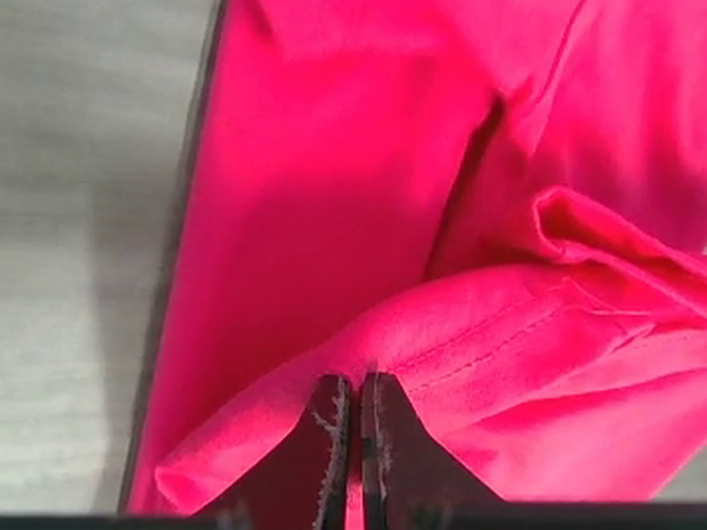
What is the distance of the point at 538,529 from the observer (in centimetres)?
3.3

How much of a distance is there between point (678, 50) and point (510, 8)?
0.267 ft

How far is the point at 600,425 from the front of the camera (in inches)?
8.85

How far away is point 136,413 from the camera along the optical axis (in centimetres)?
19.5

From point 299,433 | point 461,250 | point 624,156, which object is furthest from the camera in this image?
point 624,156

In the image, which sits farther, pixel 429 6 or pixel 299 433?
pixel 429 6

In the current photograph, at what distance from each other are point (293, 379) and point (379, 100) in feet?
0.239

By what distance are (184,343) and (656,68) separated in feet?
0.552

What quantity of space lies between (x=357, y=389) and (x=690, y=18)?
0.187 m

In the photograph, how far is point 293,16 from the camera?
0.567 feet

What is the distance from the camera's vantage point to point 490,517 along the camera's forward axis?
3.4 cm

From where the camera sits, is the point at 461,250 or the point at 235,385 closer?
the point at 235,385

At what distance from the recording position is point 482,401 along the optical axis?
186mm

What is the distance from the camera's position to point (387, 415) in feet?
0.367

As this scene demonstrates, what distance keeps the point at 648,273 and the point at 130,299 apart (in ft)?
0.425

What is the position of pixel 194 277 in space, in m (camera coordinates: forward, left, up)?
(0.184, 0.037, -0.003)

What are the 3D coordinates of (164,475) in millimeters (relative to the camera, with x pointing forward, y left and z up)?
(182, 44, -49)

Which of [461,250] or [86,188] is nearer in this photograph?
[86,188]

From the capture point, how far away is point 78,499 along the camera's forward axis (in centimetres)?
19.4

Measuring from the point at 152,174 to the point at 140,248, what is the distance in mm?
17

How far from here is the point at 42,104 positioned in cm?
15.8

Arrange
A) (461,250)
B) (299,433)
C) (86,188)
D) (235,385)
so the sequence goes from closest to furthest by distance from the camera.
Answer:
(299,433)
(86,188)
(235,385)
(461,250)

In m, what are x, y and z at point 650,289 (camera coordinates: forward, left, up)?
(0.201, -0.077, -0.007)
